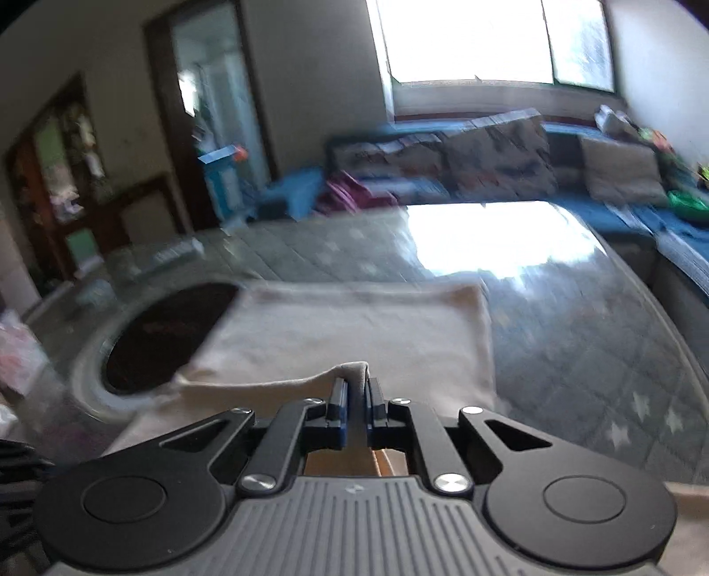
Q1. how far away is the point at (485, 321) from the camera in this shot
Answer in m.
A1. Close to 0.28 meters.

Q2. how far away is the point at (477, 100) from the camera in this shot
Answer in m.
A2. Close to 1.97 meters.

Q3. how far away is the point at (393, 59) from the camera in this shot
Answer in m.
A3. Close to 2.01 meters.

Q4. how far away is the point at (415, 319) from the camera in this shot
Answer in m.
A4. Close to 0.31 meters.

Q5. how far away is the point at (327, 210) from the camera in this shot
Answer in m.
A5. Close to 1.46 meters.

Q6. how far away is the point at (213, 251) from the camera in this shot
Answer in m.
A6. Close to 0.58 meters.

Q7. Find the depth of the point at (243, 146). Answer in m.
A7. That's 3.62 meters.

